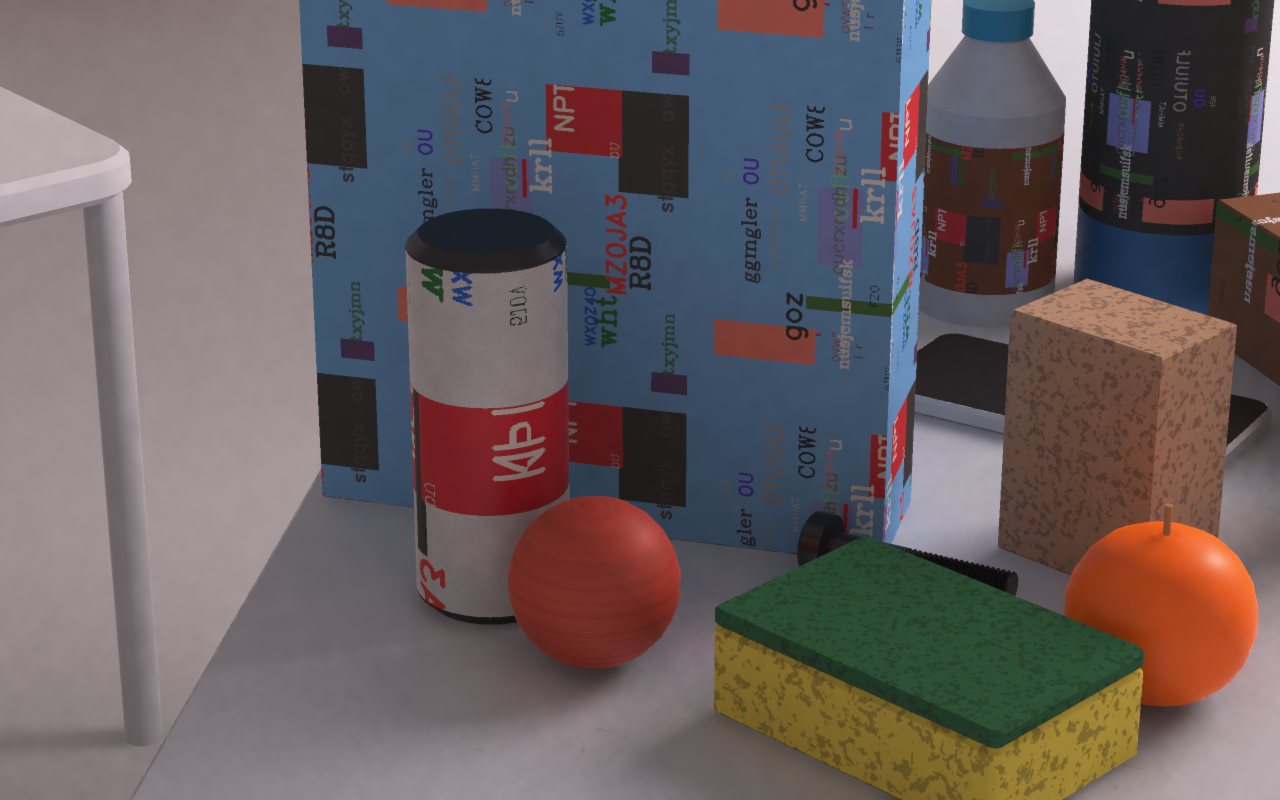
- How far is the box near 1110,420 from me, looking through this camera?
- approximately 0.982 m
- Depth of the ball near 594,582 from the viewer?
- approximately 0.920 m
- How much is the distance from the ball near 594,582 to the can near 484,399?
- approximately 0.073 m
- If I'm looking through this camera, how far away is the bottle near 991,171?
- approximately 1.205 m
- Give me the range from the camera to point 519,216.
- approximately 0.963 m
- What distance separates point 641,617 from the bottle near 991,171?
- approximately 0.355 m
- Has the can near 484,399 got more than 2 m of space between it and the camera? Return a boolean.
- false
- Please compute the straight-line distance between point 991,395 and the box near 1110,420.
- approximately 0.163 m
